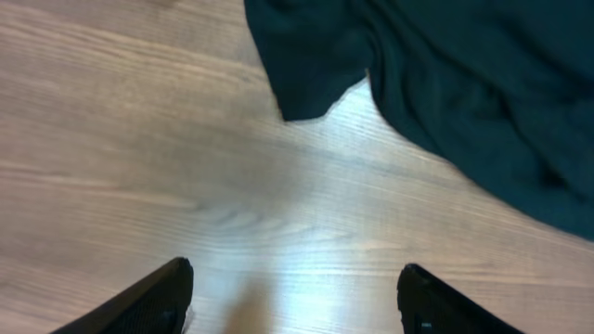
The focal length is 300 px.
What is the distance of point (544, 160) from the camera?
0.34 m

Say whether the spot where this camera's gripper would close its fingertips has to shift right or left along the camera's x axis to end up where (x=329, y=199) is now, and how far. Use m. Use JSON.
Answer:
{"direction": "right", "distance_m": 0.038}

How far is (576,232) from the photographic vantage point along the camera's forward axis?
355 millimetres

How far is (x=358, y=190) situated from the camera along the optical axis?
350 mm

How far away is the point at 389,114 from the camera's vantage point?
1.041 feet

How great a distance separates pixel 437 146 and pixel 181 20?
30.0cm

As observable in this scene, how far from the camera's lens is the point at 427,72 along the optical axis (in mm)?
307

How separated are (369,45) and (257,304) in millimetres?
329

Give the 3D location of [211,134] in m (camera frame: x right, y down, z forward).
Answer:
(-0.096, -0.036, 0.334)

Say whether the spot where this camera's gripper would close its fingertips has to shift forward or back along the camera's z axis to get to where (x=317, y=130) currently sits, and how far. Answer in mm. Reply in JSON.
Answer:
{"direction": "forward", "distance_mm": 240}

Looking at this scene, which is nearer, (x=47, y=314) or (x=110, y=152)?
(x=110, y=152)

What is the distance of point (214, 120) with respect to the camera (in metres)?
0.33

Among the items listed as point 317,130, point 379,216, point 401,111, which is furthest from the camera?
point 379,216

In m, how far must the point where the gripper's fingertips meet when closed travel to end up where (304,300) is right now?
0.31

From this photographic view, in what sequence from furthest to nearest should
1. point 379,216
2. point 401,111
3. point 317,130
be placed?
point 379,216, point 317,130, point 401,111

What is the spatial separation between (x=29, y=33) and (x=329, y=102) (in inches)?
12.56

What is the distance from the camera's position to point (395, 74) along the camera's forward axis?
0.999ft

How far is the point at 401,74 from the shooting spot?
1.003 feet

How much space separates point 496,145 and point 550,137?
6.5 cm

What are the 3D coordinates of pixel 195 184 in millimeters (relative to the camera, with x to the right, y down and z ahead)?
(-117, 19, 345)

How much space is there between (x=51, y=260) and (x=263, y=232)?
25.9 cm

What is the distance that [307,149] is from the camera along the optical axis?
13.35 inches

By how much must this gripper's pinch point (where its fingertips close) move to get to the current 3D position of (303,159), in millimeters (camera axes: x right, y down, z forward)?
(8, -43, 246)

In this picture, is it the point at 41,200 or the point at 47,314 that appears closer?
the point at 41,200

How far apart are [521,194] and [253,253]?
0.32m

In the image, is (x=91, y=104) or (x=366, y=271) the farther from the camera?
(x=366, y=271)

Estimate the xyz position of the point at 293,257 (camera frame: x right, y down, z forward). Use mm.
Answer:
(-5, 109, 365)
